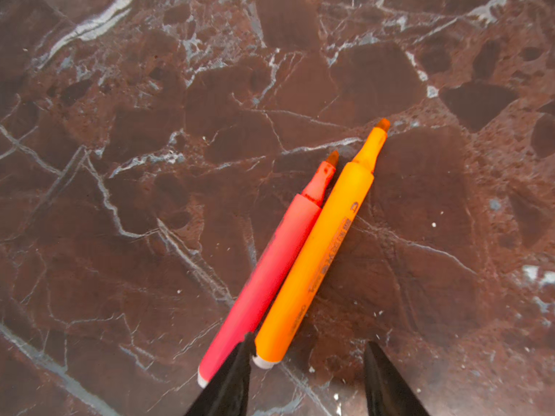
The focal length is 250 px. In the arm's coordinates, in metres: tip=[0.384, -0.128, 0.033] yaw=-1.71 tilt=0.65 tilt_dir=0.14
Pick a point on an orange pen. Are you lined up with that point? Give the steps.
Orange pen: at (318, 249)
Going straight down, the gripper lands at: (316, 335)
Error right in the image: about 0.004 m
Error up in the image: about 0.039 m
Image right, in the arm's axes = (cos(yaw), sin(yaw)) = (cos(-1.71), sin(-1.71)) = (-0.139, -0.990)
Image up, in the arm's axes = (-sin(yaw), cos(yaw)) = (0.990, -0.139)
Move = error right * image right + error up * image up = 0.004 * (-0.139, -0.990) + 0.039 * (0.990, -0.139) = (0.038, -0.009) m
Goal = tip + move = (0.384, -0.128) + (0.038, -0.009) = (0.422, -0.137) m
Distance to move = sqrt(0.038^2 + (-0.009)^2) = 0.039 m
Lined up (within 0.02 m)? 0.039 >= 0.02, so no
